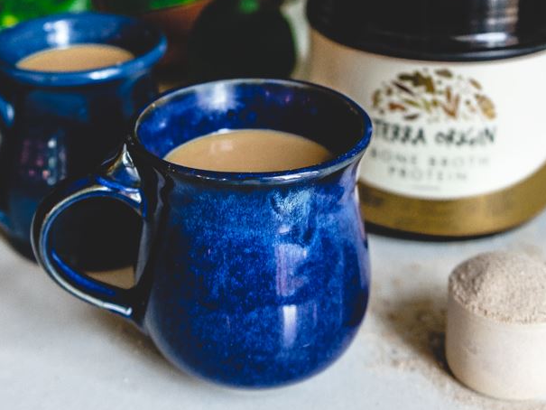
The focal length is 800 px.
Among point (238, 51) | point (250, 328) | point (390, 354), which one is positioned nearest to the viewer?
point (250, 328)

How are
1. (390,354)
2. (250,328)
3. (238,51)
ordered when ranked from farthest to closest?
1. (238,51)
2. (390,354)
3. (250,328)

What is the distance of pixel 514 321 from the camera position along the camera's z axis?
1.24 ft

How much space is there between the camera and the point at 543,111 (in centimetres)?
50

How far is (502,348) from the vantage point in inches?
15.2

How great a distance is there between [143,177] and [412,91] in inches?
7.3

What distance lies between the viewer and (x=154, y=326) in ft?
1.29

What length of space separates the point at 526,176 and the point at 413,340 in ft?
0.46

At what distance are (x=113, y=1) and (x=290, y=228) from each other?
372 mm

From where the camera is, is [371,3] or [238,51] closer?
[371,3]

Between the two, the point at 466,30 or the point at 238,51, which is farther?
the point at 238,51

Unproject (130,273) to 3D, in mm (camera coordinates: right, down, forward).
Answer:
(-91, 44, 508)

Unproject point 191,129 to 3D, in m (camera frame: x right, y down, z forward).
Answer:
(-0.04, -0.04, 0.42)

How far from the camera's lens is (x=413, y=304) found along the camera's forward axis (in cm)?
49

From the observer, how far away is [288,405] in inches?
16.1

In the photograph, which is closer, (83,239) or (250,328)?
(250,328)

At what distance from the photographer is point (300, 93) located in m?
0.42

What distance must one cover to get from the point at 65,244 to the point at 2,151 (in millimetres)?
74

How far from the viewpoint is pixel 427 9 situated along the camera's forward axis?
455 millimetres

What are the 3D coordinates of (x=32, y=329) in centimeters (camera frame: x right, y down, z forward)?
(-14, 7, 47)

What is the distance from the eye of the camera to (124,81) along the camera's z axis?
1.54 ft

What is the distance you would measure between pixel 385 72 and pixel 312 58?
0.25 feet

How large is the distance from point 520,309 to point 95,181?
209 mm
